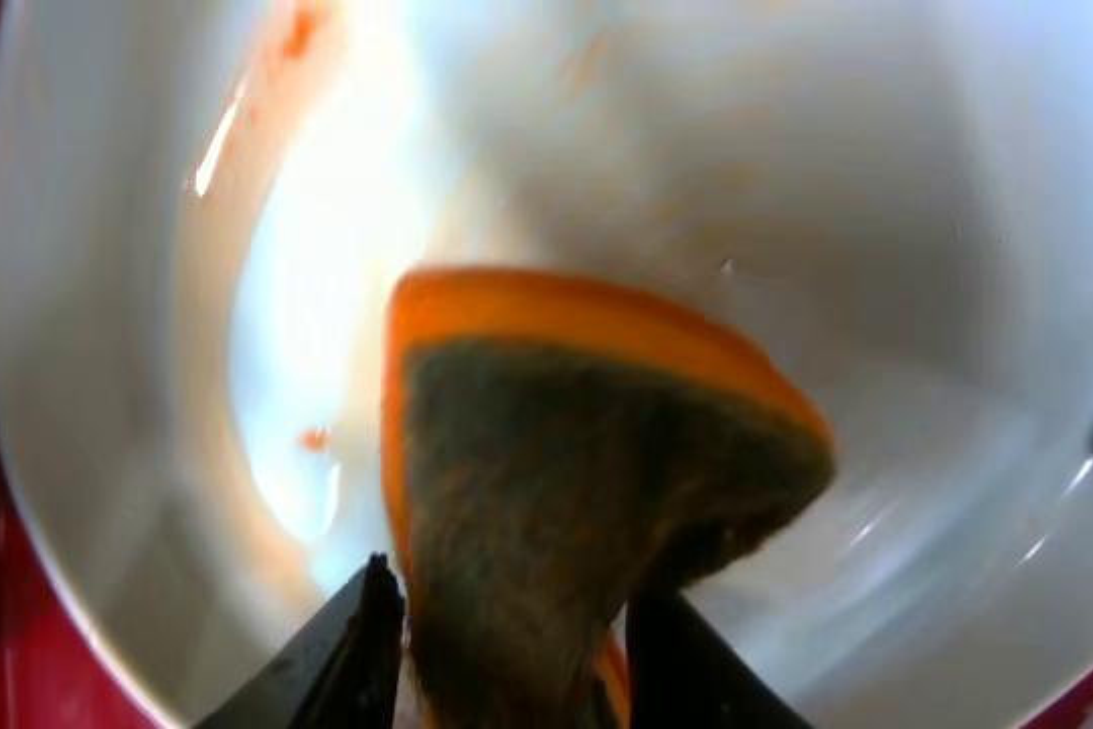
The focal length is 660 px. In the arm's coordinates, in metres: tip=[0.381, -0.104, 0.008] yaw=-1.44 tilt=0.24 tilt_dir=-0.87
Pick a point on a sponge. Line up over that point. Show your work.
Sponge: at (569, 466)
Spot straight below the gripper: (505, 599)
Offset right in the image ~ 0.010 m
Offset up in the image ~ 0.019 m
Image right, in the arm's axes = (cos(yaw), sin(yaw)) = (cos(-1.44), sin(-1.44)) = (0.130, -0.991)
Image up, in the arm's axes = (-sin(yaw), cos(yaw)) = (0.991, 0.130)
Move = offset right * image right + offset up * image up = 0.010 * (0.130, -0.991) + 0.019 * (0.991, 0.130) = (0.020, -0.007) m
Goal = tip + move = (0.381, -0.104) + (0.020, -0.007) = (0.401, -0.111) m
Length of the move = sqrt(0.020**2 + (-0.007)**2) = 0.021 m
Lined up already (within 0.02 m)? 0.021 >= 0.02, so no
